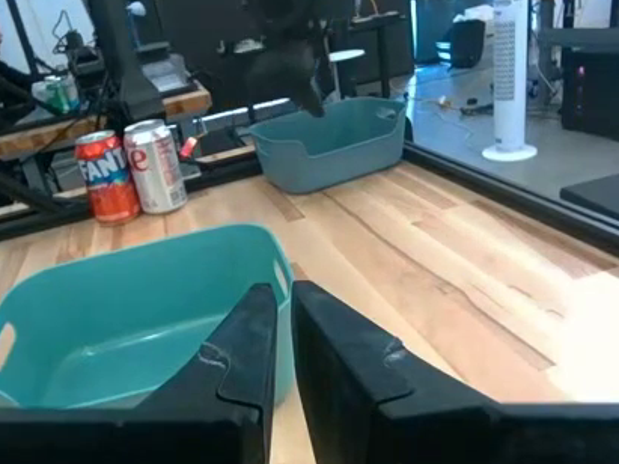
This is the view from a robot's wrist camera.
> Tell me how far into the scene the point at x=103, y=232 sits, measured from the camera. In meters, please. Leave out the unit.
0.643
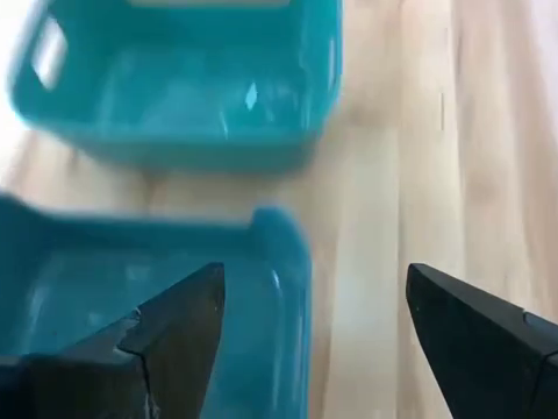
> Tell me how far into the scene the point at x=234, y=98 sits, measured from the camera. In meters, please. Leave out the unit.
0.310
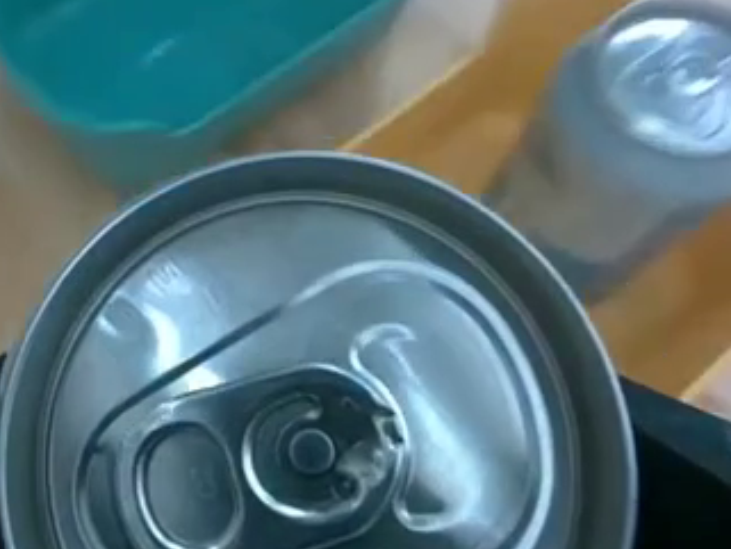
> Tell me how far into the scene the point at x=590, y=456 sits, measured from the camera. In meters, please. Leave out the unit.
0.083
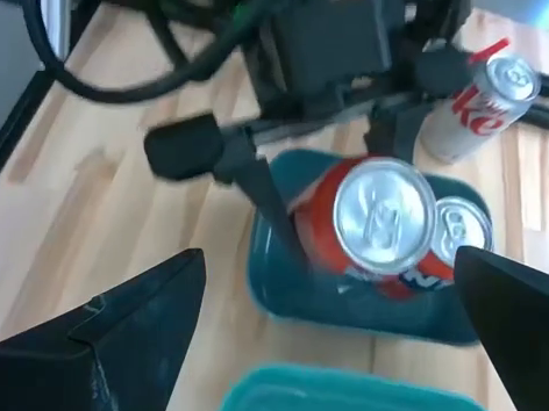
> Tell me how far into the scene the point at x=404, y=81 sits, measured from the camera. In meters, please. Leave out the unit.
0.212
